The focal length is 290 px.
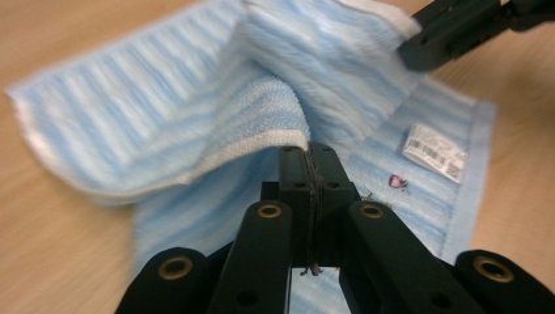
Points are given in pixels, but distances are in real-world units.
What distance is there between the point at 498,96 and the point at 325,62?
6.48 inches

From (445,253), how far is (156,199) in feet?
0.55

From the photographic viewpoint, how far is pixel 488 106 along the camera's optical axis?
0.21m

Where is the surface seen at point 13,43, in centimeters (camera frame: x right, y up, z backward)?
(-20.4, 8.8, -21.8)

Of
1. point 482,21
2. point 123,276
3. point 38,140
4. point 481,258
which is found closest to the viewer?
point 481,258

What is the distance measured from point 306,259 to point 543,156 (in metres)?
0.21

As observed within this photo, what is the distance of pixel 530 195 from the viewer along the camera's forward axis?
17.7 centimetres

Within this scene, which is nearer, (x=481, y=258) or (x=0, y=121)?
(x=481, y=258)

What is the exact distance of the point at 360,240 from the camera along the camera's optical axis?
0.07m

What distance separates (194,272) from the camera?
0.190 ft

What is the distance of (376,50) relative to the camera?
133mm

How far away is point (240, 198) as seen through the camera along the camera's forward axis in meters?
0.17

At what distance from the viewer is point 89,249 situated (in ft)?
0.49

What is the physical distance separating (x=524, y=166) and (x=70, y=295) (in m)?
0.28

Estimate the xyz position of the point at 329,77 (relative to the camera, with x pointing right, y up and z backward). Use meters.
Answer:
(0.026, 0.040, -0.143)

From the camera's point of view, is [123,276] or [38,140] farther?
[38,140]

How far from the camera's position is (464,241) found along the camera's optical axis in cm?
16.1

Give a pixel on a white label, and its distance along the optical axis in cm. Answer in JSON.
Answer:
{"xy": [435, 152], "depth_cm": 18.8}
